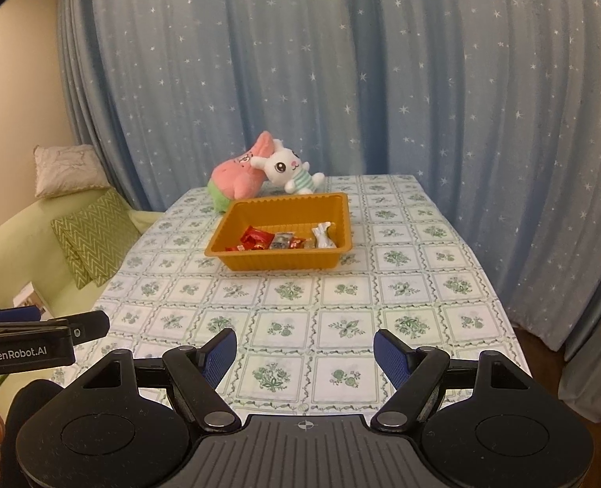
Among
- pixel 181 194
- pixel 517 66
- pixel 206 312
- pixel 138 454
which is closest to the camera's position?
pixel 138 454

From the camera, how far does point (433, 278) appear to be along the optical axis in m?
0.496

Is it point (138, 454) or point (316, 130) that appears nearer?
point (138, 454)

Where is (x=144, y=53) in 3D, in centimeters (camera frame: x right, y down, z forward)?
(-70.7, -88.1, 99.3)

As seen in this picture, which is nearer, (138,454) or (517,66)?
(138,454)

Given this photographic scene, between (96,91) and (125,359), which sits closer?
(125,359)

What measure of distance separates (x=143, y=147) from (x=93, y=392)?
157.1 centimetres

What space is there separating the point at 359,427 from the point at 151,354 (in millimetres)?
470

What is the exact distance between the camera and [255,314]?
0.480 metres

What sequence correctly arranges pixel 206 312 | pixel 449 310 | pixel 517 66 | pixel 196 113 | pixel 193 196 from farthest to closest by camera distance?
1. pixel 196 113
2. pixel 193 196
3. pixel 517 66
4. pixel 206 312
5. pixel 449 310

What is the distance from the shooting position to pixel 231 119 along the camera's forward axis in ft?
3.535

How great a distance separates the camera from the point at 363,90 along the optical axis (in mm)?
833

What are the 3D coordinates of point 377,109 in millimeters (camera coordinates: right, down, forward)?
(254, -452, 889)

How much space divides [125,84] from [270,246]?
1.270m

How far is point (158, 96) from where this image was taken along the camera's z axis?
110.3 centimetres

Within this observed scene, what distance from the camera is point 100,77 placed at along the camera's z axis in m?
1.114

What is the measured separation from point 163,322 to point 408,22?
40.08 inches

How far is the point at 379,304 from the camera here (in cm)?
46.3

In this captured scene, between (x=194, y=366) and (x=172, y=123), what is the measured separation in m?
1.341

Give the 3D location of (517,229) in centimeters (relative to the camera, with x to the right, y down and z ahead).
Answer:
(75.9, -6.6, 82.9)

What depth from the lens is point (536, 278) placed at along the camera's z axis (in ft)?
3.253

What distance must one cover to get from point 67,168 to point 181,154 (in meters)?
0.672

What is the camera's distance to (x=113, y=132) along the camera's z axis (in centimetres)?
127.9
